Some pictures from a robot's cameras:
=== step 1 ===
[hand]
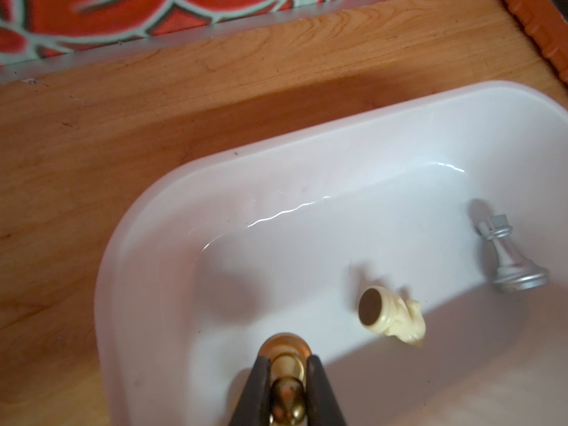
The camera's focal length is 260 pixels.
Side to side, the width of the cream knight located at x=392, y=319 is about 23 mm.
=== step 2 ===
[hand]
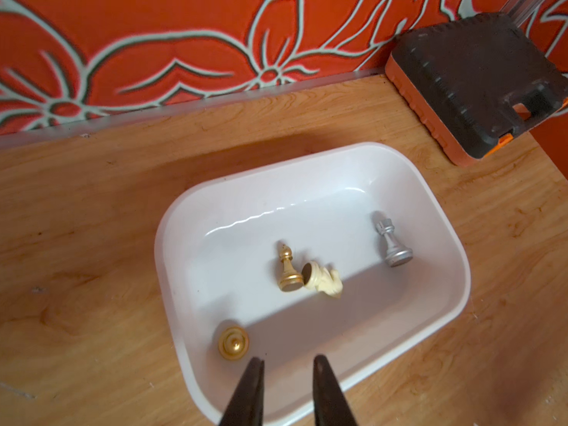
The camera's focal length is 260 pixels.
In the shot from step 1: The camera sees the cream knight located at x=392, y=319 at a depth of 144 mm.
